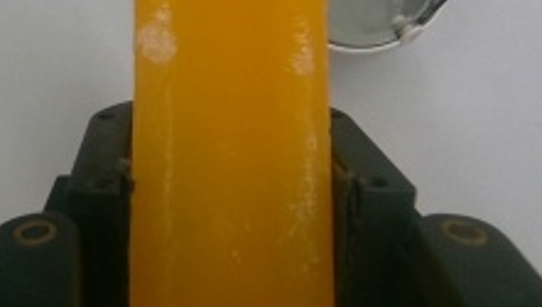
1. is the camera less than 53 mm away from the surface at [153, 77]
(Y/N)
N
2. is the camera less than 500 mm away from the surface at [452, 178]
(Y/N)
Y
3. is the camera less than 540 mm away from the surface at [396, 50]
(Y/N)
Y
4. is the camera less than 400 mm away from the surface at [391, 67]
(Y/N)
Y
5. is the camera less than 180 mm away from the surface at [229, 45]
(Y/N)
Y
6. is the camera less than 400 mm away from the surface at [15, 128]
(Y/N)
Y
